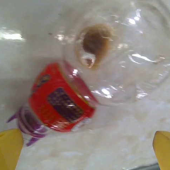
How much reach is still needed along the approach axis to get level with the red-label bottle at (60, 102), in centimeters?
Only counting the approach direction, the red-label bottle at (60, 102) is forward of the fingertip plane by 1.3cm.
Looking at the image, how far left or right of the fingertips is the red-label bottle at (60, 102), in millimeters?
Measured left/right from the fingertips, the red-label bottle at (60, 102) sits 19mm left.
